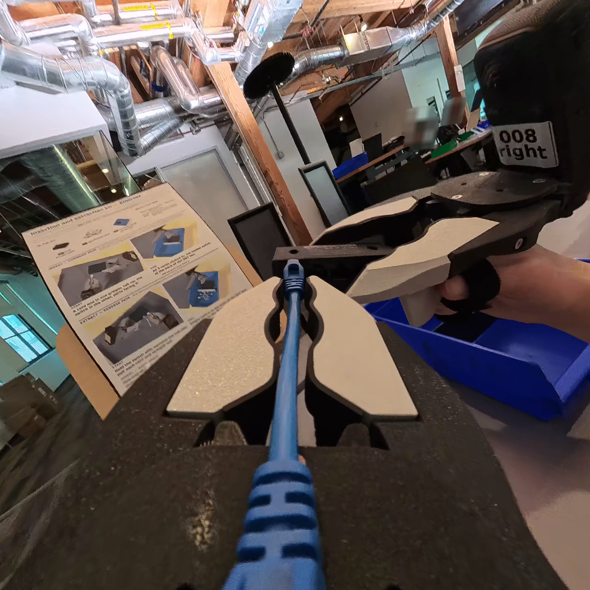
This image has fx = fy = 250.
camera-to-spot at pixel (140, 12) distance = 2.14 metres
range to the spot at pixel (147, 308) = 0.44 metres
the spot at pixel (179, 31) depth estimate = 2.23 metres
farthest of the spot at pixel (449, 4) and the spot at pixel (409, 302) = the spot at pixel (449, 4)
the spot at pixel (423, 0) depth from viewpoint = 4.34 metres
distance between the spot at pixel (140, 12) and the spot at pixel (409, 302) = 3.45 metres
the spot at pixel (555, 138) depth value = 0.14 metres
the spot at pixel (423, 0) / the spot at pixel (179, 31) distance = 4.80 metres
